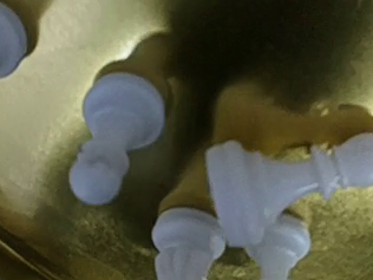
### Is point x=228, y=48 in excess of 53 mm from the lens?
yep

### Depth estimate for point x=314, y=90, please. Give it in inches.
The depth is 2.7 in.

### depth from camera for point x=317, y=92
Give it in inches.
Around 2.7 in.

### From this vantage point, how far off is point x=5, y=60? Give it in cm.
About 6.8 cm.

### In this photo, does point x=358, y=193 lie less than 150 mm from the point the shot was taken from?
yep

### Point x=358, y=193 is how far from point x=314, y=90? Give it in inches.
My estimate is 1.1 in.

